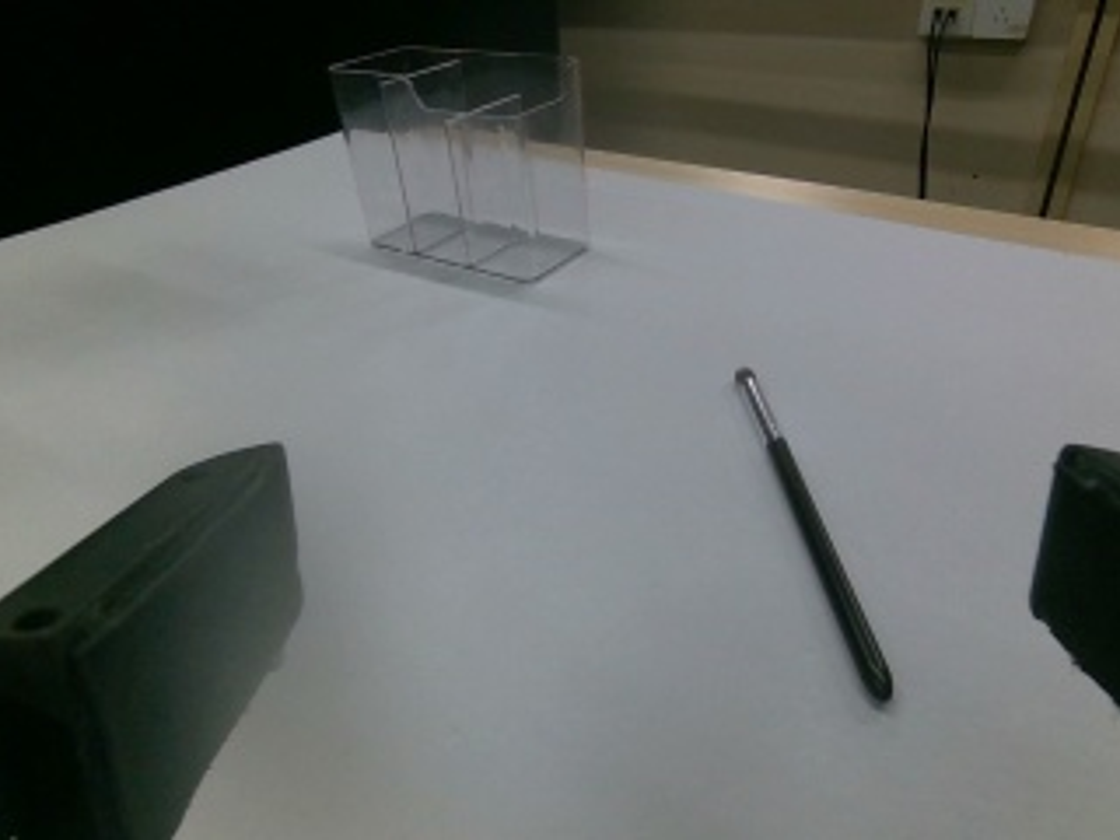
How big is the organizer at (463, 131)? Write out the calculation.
Actual size ≈ 12.9 cm
Edges: (355, 168), (583, 157)
Size in pixels = √((583 - 355)² + (168 - 157)²) = 228 px
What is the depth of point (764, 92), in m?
1.51
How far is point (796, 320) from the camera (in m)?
0.35
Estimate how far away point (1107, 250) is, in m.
0.43
